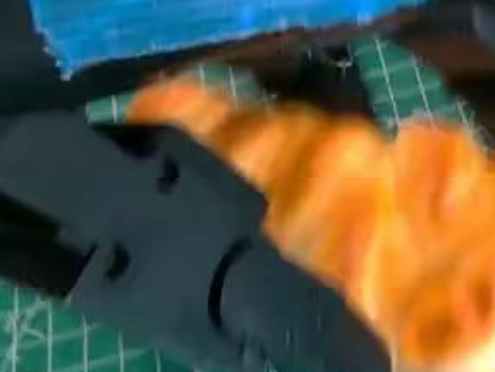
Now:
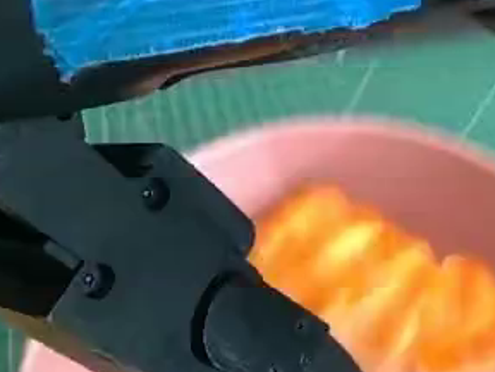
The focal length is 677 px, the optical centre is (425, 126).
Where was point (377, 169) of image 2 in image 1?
out of view
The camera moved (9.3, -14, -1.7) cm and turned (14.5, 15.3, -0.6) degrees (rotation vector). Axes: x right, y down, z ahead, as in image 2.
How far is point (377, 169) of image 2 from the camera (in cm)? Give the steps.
Match in image 1: out of view, so can't triangulate
Depth: about 29.1 cm
